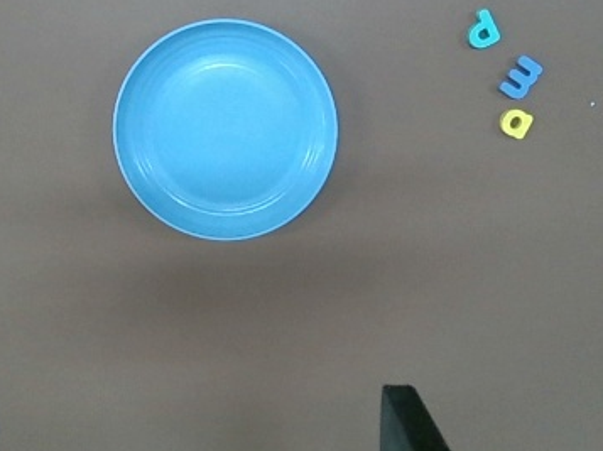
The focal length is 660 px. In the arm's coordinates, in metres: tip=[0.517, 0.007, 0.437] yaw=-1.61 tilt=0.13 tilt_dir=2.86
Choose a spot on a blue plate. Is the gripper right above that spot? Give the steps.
Blue plate: pixel (223, 112)
Where the gripper would land: (234, 117)
Gap right in the image ≈ -0.010 m
Gap up in the image ≈ 0.005 m
Image right, in the arm's axes = (cos(yaw), sin(yaw)) = (cos(-1.61), sin(-1.61)) = (-0.039, -0.999)
Image up, in the arm's axes = (-sin(yaw), cos(yaw)) = (0.999, -0.039)
Move = gap right · image right + gap up · image up = -0.010 · (-0.039, -0.999) + 0.005 · (0.999, -0.039) = (0.005, 0.010) m
Target = tip + move = (0.517, 0.007) + (0.005, 0.010) = (0.522, 0.017) m
Length of the move = √(0.005² + 0.010²) = 0.011 m
Lined up (within 0.02 m)? 0.011 < 0.02, so yes
